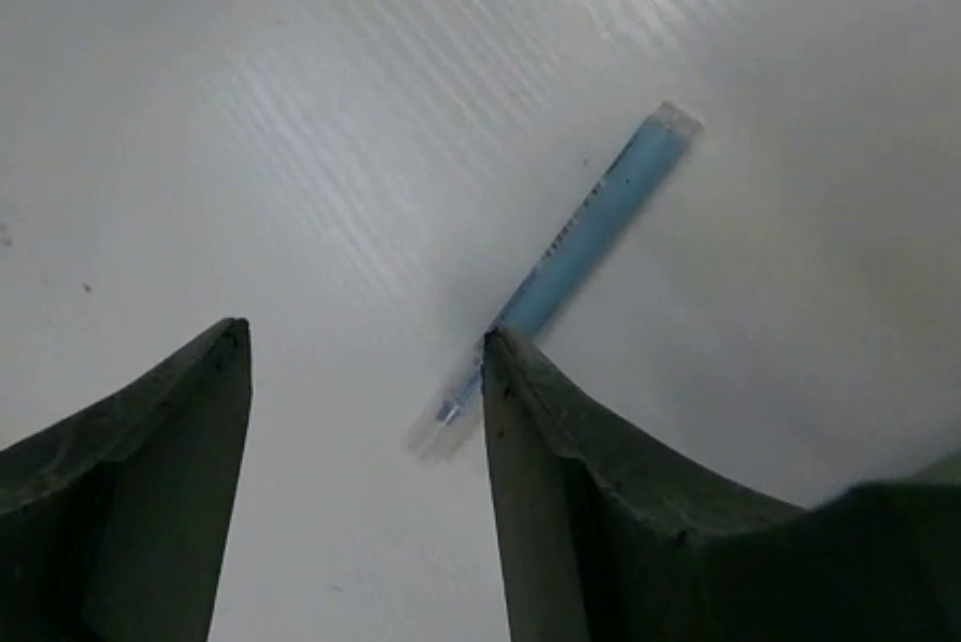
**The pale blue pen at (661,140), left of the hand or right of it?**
That's right.

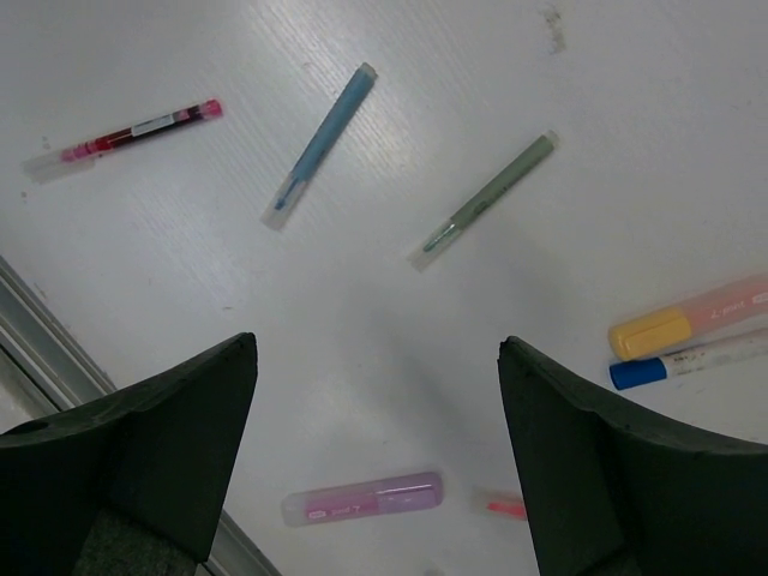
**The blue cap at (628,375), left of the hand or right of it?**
That's right.

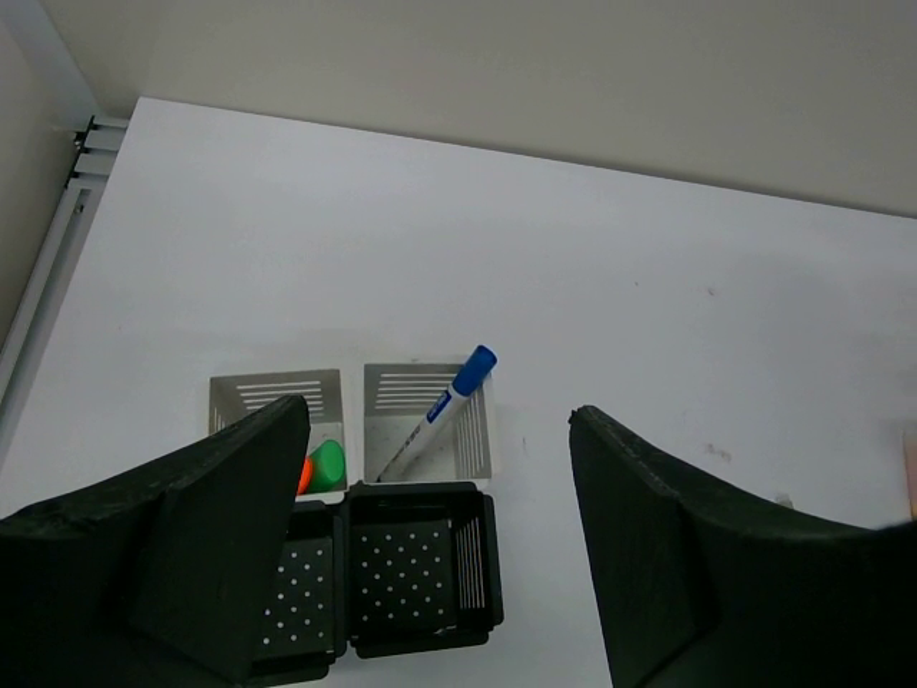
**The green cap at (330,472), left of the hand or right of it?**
That's left.

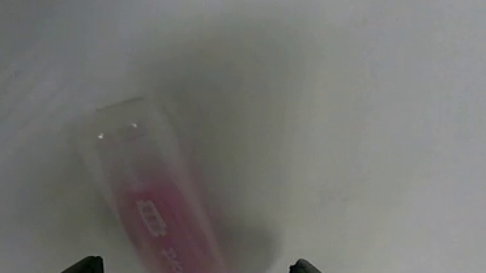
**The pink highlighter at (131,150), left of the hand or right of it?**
That's left.

